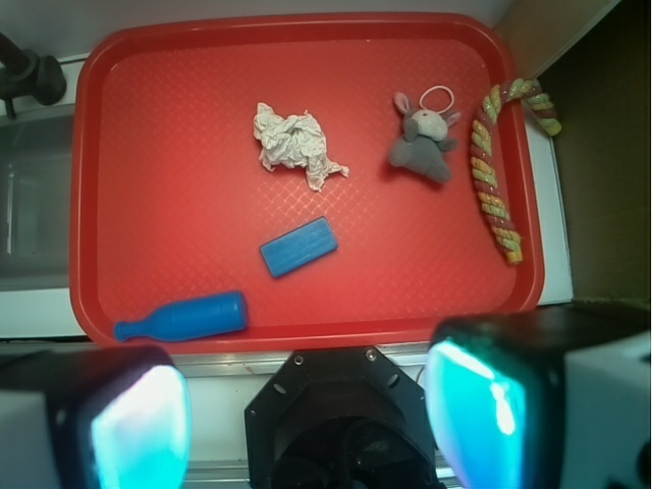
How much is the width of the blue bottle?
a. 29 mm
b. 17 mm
a
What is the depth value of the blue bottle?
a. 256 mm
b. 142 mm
a
